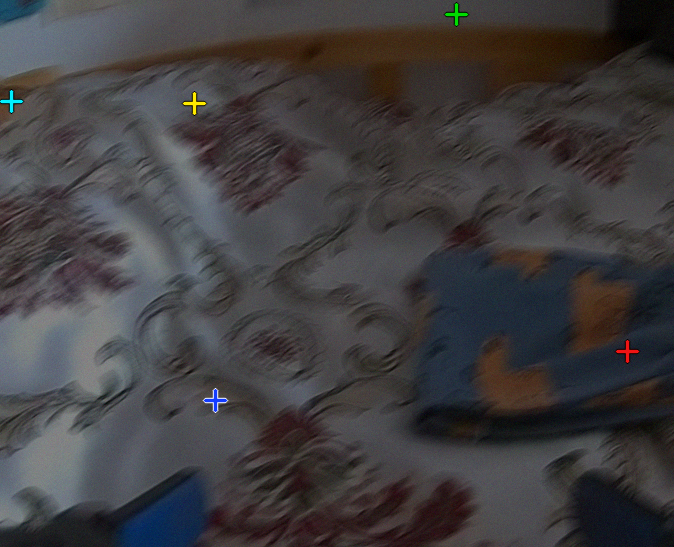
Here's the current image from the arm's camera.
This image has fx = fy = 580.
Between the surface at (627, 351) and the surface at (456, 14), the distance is 28.6 inches.
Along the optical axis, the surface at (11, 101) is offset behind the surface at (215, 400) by 14.3 inches.
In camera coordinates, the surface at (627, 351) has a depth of 12.1 inches.
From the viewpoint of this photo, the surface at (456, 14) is 33.8 inches away.
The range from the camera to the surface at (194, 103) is 24.8 inches.
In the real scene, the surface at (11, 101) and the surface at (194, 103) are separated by 12.5 inches, point to point.
